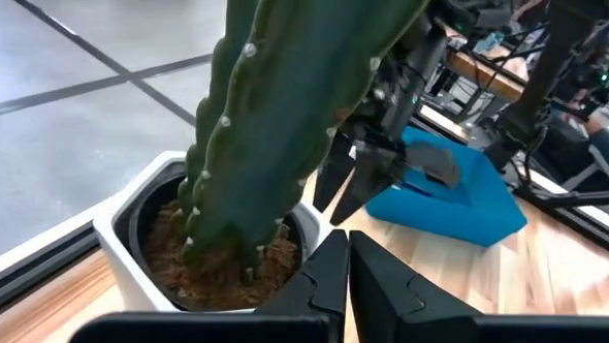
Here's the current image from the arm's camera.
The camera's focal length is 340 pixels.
the pot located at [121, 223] horizontal offset from tool tip (mm; use signs: + is right): -124
sensor-to-pot distance (mm): 188
